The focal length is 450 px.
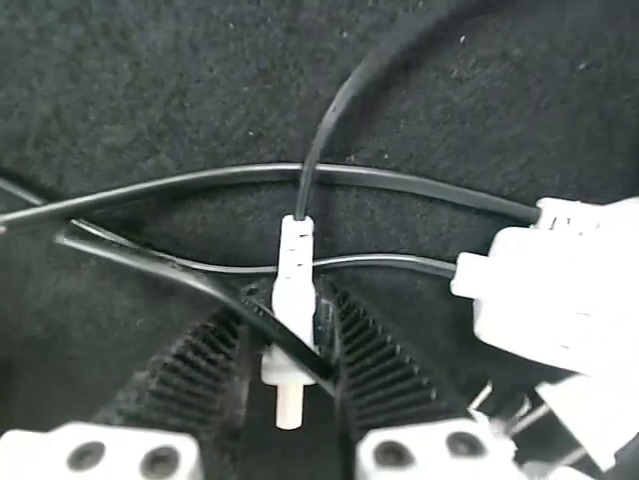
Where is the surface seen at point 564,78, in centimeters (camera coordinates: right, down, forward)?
(6.1, -3.8, 11.1)

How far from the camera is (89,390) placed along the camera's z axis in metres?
0.134

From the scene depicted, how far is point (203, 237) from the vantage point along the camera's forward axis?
0.397 feet

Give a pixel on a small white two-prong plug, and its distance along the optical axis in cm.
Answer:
(290, 320), 11.4 cm

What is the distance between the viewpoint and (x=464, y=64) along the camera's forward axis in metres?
0.110

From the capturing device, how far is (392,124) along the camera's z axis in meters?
0.114

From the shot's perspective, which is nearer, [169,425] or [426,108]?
[169,425]

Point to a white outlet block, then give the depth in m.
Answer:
(559, 290), 0.114 m

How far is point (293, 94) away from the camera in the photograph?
0.364ft

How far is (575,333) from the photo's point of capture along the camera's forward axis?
115 mm

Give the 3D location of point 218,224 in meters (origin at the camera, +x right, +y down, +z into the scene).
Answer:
(-0.025, -0.002, 0.120)

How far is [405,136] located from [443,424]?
0.068 m

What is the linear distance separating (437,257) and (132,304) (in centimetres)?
8.5

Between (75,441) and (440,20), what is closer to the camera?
(75,441)

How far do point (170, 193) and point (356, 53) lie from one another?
0.058 metres

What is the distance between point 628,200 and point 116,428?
13.0cm

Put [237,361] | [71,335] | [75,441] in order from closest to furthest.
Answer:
1. [75,441]
2. [237,361]
3. [71,335]

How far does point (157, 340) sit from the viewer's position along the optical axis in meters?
0.130

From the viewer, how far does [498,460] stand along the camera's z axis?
2.85 inches
